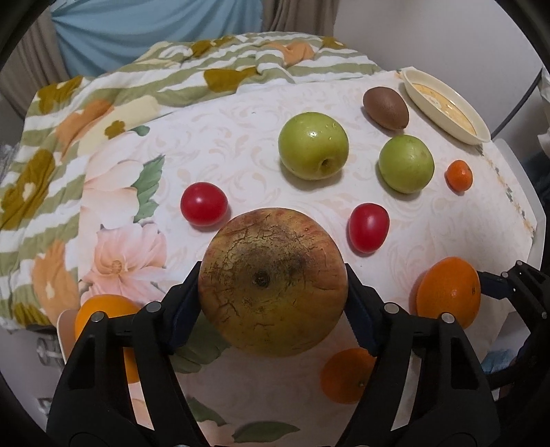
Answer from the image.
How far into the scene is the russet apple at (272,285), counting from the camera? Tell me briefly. The russet apple at (272,285) is at a depth of 2.9 inches.
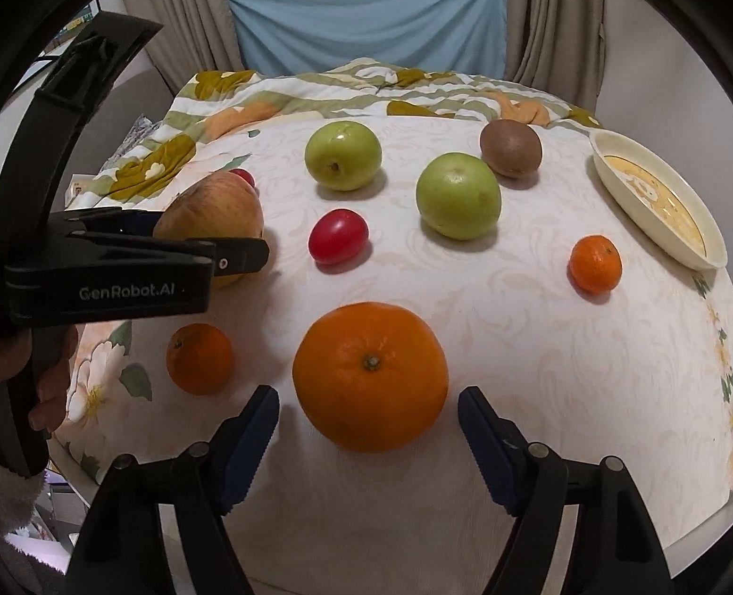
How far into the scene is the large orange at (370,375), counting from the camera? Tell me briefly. The large orange at (370,375) is at a depth of 3.5 inches.
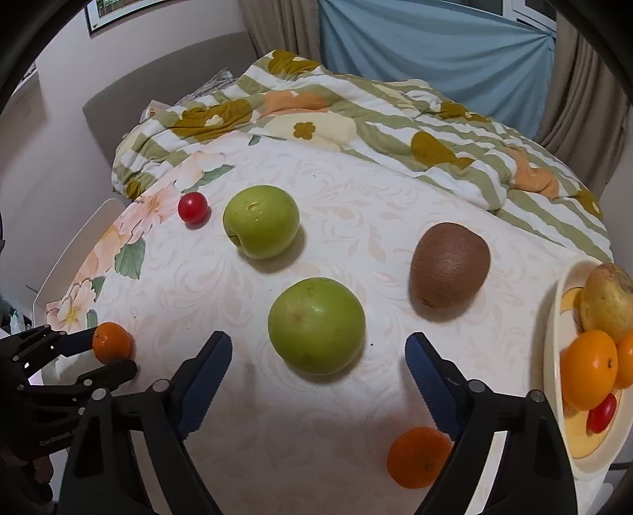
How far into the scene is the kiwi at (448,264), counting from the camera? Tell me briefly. The kiwi at (448,264) is at a depth of 5.0 inches.
